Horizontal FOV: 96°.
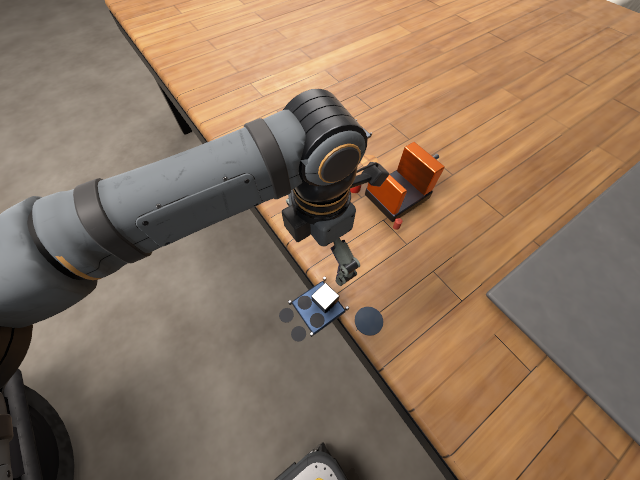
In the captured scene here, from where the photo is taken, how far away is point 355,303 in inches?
28.76

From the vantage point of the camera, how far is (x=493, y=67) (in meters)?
1.221

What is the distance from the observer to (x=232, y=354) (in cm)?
146.9

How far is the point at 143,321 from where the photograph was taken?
5.079ft

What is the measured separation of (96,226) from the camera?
0.196m

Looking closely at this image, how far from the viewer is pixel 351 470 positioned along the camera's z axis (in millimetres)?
1244

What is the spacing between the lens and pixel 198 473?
1.238 metres

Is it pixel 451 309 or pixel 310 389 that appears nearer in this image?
pixel 451 309

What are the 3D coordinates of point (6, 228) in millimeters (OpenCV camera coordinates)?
(-204, -7, 188)

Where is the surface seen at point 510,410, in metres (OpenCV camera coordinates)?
(0.407, 0.364, 0.618)

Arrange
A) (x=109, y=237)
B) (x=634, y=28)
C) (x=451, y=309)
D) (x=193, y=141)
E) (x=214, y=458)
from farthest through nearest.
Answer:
1. (x=193, y=141)
2. (x=634, y=28)
3. (x=214, y=458)
4. (x=451, y=309)
5. (x=109, y=237)

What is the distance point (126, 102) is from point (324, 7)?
1.897 metres

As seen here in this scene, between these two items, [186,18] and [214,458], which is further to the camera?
[186,18]

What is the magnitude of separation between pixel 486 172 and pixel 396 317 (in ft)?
1.922

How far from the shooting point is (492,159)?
96.8 centimetres

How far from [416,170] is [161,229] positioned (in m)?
0.746

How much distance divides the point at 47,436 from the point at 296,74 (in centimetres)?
176.6

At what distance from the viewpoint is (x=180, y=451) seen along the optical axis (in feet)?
4.184

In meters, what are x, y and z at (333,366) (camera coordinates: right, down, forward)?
(0.067, 0.630, 1.442)

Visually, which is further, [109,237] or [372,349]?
[372,349]

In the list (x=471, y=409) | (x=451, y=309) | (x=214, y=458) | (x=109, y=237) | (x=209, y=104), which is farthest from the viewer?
(x=214, y=458)

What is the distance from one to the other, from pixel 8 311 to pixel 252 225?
167.2 centimetres

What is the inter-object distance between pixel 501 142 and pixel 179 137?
7.033 ft
